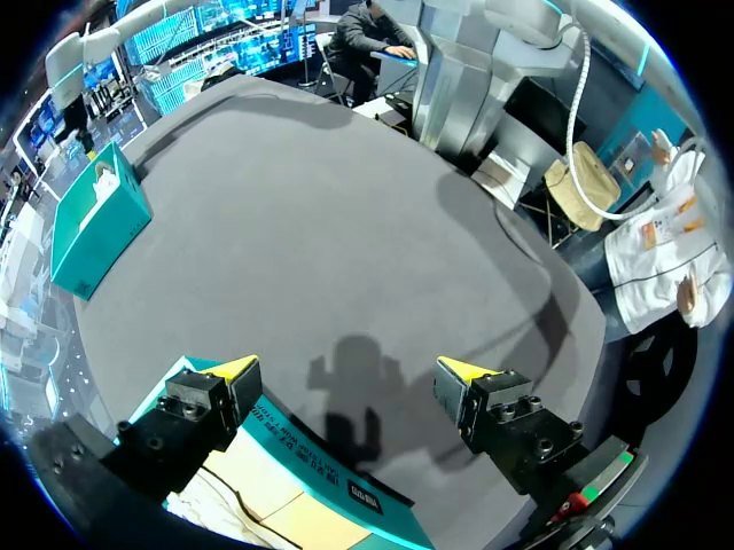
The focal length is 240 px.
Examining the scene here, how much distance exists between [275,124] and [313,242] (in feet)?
1.337

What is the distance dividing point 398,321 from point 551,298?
0.358 m

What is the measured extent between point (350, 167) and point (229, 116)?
48.0cm

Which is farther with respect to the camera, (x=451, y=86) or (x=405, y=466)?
(x=451, y=86)

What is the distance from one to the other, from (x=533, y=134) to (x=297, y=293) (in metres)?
1.200

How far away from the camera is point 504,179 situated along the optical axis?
0.847 m

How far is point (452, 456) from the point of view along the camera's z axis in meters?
0.287

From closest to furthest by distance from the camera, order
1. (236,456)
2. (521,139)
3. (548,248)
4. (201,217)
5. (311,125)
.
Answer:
(236,456) → (201,217) → (548,248) → (311,125) → (521,139)

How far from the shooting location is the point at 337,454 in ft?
0.930

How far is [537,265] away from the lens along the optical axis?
43.4 centimetres

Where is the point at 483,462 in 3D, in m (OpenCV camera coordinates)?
(0.212, 0.322, 0.280)

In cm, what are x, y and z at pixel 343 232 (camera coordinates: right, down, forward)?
(-2.8, -7.5, 42.3)

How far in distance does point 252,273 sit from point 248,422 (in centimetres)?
25.0

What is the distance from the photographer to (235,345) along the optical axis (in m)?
0.333

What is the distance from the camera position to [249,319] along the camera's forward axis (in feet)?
1.152

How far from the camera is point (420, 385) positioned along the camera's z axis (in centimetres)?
33.3

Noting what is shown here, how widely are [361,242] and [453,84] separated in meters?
0.630

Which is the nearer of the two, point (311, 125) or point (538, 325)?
point (538, 325)

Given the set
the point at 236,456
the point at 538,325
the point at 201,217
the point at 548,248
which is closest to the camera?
the point at 236,456

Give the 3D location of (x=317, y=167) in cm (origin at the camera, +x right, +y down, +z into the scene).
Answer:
(-9.1, -22.9, 48.0)

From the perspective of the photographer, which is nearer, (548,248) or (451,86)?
(548,248)

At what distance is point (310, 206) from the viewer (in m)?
0.440

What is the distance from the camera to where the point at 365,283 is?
15.34 inches
